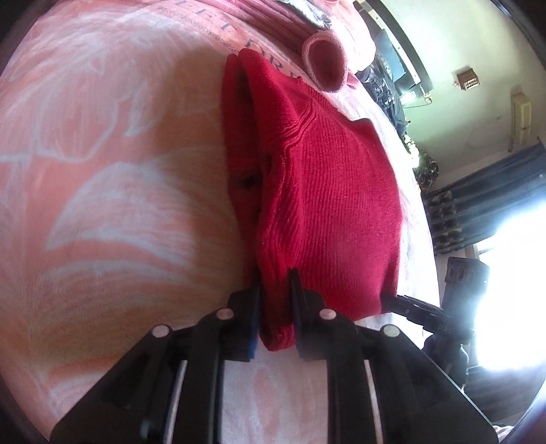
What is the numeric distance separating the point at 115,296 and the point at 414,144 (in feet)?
7.565

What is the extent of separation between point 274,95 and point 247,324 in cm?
12.8

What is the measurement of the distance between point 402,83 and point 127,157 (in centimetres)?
201.7

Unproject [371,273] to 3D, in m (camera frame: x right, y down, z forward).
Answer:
(0.088, 0.044, 0.171)

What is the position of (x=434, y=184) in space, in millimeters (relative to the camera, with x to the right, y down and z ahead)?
(2282, -566, 2275)

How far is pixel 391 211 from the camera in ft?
0.685

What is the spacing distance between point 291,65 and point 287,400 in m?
0.405

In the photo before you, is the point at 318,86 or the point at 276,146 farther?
the point at 318,86

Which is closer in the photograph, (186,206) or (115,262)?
(115,262)

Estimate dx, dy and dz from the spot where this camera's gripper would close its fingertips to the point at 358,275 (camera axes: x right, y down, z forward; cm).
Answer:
(6.8, 0.6, 2.4)

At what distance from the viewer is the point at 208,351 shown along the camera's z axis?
0.187 feet

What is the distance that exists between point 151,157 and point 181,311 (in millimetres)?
77

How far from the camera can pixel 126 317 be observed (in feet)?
0.207

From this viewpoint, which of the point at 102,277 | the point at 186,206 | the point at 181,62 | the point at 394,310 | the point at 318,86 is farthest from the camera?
the point at 318,86

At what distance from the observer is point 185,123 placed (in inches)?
4.34

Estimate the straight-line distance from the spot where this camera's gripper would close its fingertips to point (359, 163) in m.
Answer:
0.135

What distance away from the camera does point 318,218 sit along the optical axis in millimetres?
134

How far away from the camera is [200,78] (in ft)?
0.424

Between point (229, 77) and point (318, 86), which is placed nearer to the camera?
point (229, 77)

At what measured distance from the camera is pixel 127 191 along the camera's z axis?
77 mm

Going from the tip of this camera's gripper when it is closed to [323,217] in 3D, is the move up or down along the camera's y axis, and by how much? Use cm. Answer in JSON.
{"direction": "up", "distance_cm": 3.9}

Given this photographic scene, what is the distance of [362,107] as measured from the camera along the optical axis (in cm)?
54.3

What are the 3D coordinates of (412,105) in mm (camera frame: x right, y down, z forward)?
(1323, -1135, 1420)

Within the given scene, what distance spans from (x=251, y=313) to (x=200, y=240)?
0.143 ft

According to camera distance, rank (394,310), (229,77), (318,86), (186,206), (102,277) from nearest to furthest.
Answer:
(102,277) < (186,206) < (229,77) < (394,310) < (318,86)

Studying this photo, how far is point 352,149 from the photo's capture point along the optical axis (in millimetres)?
183

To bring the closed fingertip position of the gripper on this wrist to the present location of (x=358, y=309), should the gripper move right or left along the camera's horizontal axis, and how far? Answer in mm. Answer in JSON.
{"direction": "right", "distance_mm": 72}
